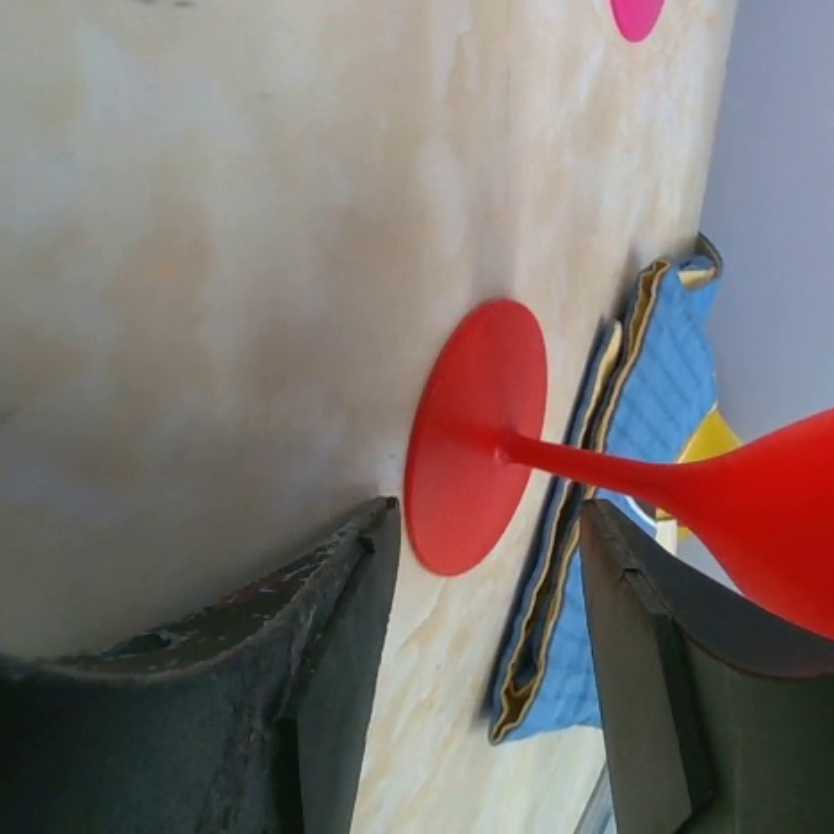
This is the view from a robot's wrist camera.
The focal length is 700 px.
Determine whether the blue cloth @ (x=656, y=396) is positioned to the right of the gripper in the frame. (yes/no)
yes
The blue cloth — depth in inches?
11.8 inches
